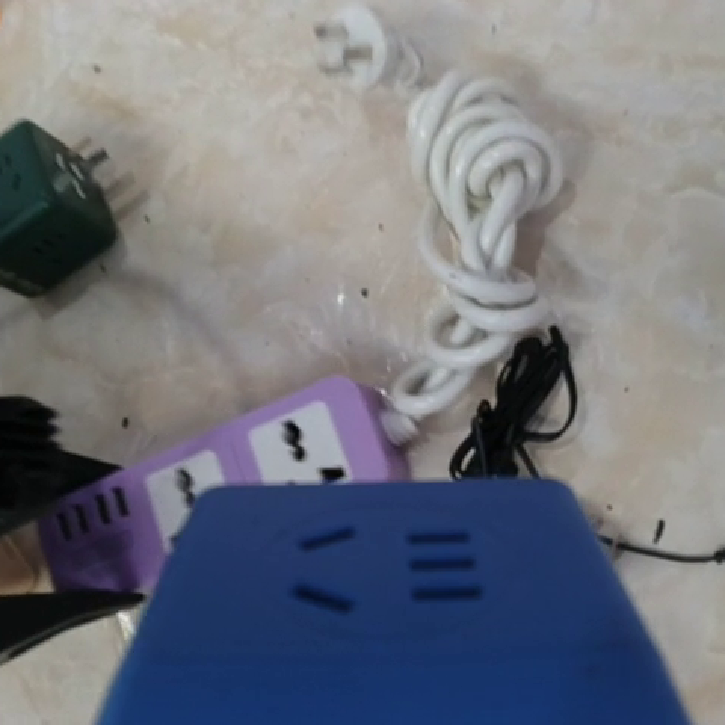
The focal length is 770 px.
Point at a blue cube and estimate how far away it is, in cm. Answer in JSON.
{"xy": [404, 604], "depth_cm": 8.1}
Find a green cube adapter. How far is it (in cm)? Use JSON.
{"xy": [33, 227], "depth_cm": 31.8}
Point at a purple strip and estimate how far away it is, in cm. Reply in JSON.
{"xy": [245, 461], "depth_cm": 29.5}
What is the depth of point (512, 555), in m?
0.09
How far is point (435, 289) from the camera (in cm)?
31.8
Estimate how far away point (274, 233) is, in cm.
34.2
